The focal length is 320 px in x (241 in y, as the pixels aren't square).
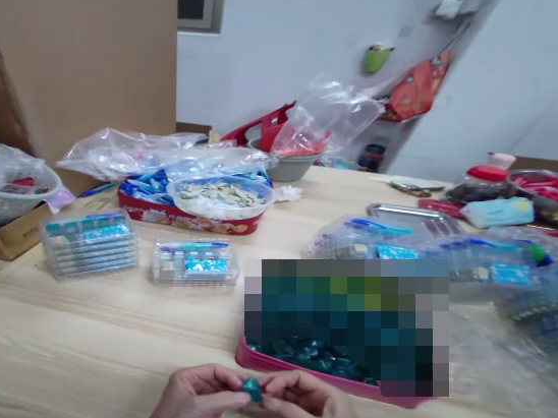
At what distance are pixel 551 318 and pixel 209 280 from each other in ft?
1.75

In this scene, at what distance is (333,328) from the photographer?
403 mm

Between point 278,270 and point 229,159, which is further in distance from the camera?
point 229,159

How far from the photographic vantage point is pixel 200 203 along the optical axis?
26.66 inches

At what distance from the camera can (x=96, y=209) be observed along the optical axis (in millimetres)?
706

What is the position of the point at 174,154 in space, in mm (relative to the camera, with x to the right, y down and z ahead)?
(-276, -191, 840)

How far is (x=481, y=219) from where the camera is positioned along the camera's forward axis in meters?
1.01

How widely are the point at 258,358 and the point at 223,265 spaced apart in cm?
22.6

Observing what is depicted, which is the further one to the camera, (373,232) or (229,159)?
(229,159)

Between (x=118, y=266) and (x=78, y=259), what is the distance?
7.4 centimetres

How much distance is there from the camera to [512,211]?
998mm

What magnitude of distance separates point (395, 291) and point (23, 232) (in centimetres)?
71.2

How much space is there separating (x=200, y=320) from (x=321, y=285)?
0.806 feet

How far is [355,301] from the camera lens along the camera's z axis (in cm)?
61.3

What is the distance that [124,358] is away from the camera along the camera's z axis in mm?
364

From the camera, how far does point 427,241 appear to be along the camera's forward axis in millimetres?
645

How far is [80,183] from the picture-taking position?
28.99 inches

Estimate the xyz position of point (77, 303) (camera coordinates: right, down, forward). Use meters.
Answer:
(-0.322, 0.199, 0.432)

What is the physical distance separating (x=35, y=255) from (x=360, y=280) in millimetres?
619

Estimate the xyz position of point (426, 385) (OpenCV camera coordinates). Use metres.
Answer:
(0.178, 0.289, 0.415)
